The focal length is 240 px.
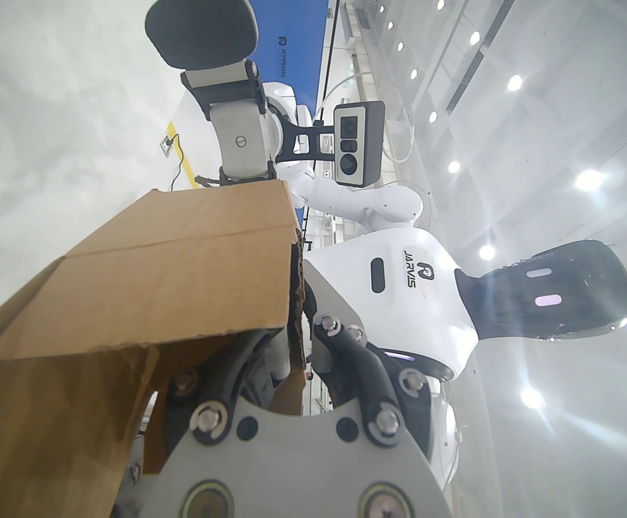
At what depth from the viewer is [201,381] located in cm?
7.1

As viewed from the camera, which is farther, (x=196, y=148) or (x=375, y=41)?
(x=375, y=41)

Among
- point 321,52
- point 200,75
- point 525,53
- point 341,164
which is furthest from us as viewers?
point 525,53

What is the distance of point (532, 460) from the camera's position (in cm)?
240.2

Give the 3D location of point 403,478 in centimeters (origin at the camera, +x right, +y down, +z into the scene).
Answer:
(2.3, 4.7, 4.9)

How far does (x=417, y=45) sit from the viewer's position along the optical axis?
15.205 ft

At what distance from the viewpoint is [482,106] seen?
11.208ft

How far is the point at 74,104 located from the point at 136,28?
21.3cm

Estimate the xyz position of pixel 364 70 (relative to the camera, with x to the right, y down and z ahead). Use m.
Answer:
(1.657, -4.903, 5.750)

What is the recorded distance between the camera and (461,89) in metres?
3.829

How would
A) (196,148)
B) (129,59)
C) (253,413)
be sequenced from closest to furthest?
(253,413) < (129,59) < (196,148)

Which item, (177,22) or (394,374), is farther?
(177,22)

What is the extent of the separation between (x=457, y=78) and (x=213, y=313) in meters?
5.633

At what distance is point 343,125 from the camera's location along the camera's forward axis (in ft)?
0.660

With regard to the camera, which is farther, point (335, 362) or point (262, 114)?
point (262, 114)

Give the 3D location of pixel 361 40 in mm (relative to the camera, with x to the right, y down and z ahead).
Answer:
(1569, -5663, 5649)

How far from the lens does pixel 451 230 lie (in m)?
3.963

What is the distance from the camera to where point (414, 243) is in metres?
0.433

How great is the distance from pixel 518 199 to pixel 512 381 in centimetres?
235.2

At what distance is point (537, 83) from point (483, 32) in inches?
55.86

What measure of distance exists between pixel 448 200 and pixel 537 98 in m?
1.758

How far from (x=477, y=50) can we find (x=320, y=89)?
280.9 centimetres

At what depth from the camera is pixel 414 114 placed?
4922 millimetres
